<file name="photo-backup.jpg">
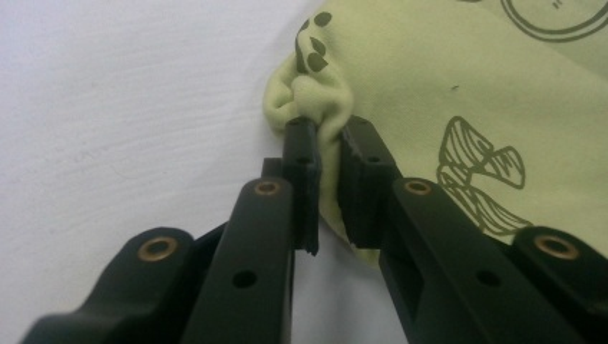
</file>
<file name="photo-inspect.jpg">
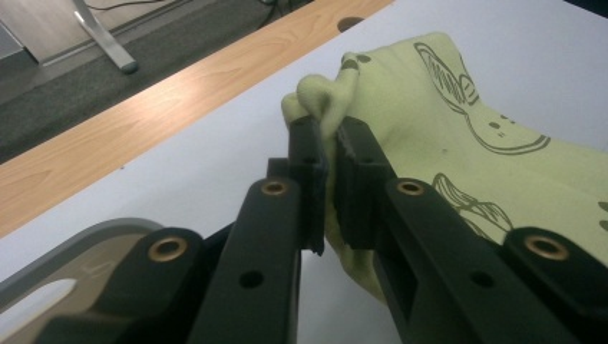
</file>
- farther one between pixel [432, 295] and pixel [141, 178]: pixel [141, 178]
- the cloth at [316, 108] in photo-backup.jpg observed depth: 0.10 m
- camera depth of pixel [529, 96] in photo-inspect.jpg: 0.34 m
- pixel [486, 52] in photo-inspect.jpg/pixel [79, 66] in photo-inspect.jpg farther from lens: pixel [79, 66] in photo-inspect.jpg
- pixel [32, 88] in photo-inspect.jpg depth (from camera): 1.24 m
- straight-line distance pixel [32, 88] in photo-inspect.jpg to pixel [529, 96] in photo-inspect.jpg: 1.63 m
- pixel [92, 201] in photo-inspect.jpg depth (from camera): 0.26 m
